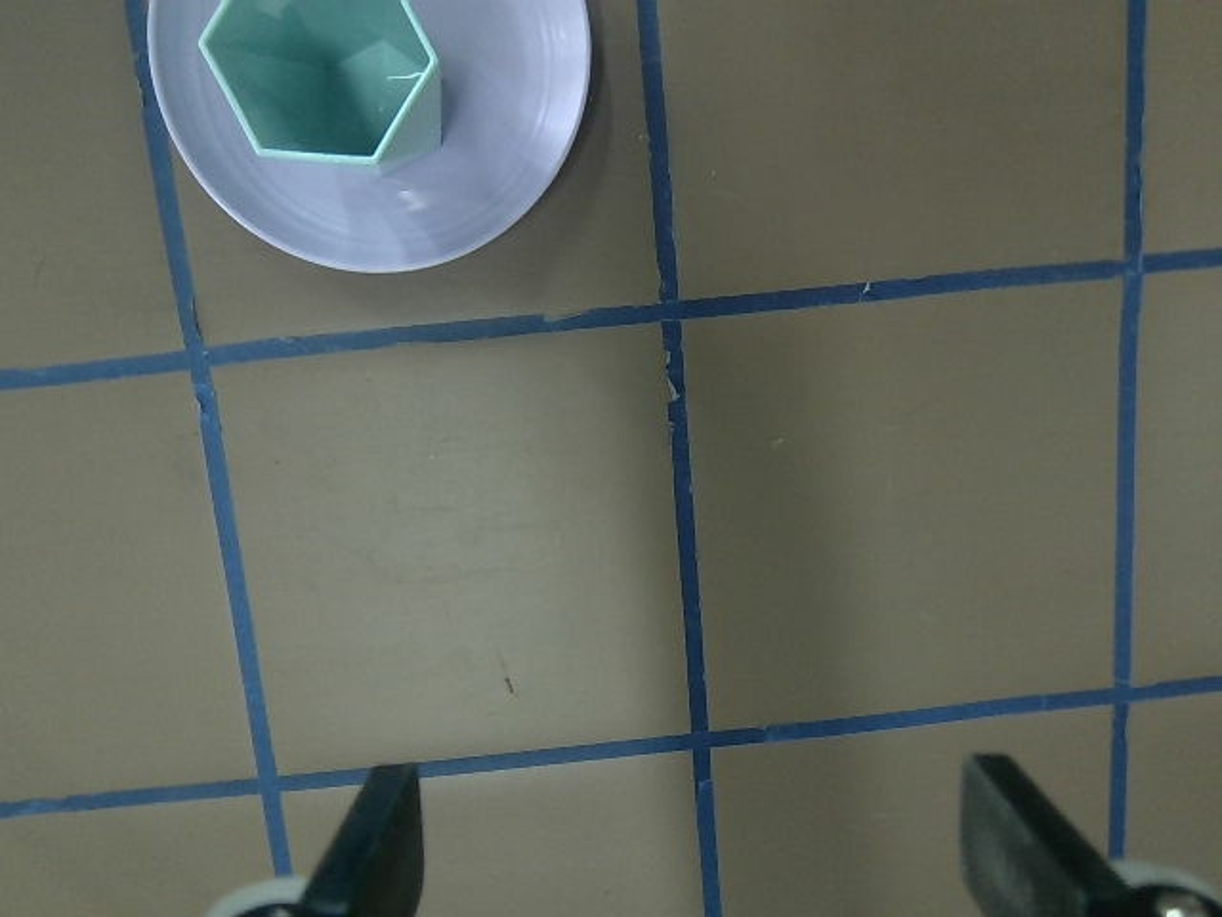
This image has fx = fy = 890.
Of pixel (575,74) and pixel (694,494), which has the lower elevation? Pixel (694,494)
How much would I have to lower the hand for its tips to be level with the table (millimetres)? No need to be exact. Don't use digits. Three hundred fifteen millimetres
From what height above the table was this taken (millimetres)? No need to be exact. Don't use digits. Four hundred sixty-one millimetres
